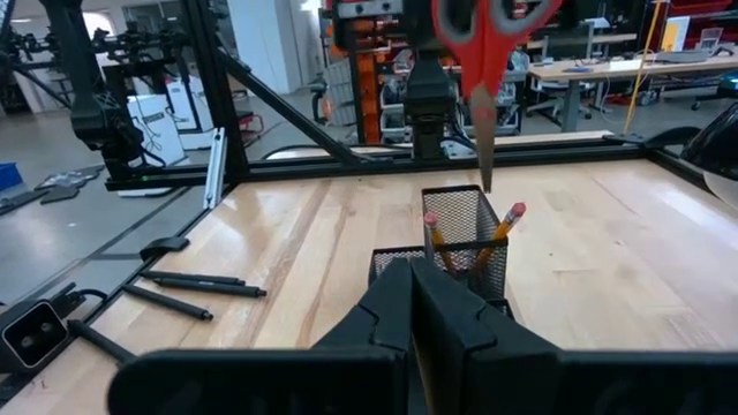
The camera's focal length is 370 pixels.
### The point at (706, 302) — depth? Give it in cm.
32 centimeters.

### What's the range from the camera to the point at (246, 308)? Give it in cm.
37 centimeters.

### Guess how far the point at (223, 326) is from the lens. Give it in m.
0.35 meters.

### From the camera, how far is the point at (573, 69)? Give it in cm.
209 centimeters.

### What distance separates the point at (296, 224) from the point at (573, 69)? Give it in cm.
216 centimeters.

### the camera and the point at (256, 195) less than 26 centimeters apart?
No.

